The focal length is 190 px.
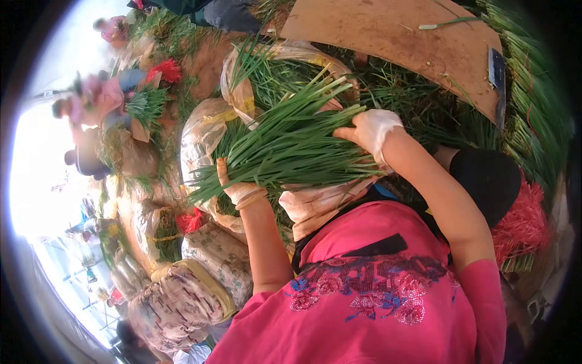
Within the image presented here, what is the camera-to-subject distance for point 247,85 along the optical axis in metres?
0.713

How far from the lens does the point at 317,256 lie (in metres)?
0.325

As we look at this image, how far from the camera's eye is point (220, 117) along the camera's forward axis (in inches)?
27.23

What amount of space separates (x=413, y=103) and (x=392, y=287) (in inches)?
22.02

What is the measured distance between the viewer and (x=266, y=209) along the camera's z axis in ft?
1.222

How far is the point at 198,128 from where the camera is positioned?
0.693 meters

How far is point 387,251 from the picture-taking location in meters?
0.248

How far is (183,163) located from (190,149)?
0.439ft

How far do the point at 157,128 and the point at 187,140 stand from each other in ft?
1.600

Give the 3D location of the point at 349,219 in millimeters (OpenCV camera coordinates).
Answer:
(100, 72, 349)

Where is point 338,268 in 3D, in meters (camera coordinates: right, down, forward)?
(0.053, 0.110, 0.218)

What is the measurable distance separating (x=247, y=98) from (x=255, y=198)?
1.742 feet

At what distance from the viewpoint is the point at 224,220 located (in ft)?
2.480

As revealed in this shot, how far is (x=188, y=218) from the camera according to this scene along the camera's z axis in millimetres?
1133

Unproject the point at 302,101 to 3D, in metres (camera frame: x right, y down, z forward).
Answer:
(0.009, -0.158, 0.338)

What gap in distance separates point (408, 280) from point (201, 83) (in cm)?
138.7

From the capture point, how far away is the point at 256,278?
33.3 centimetres

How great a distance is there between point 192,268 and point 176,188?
0.700 meters

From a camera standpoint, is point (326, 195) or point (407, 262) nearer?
point (407, 262)
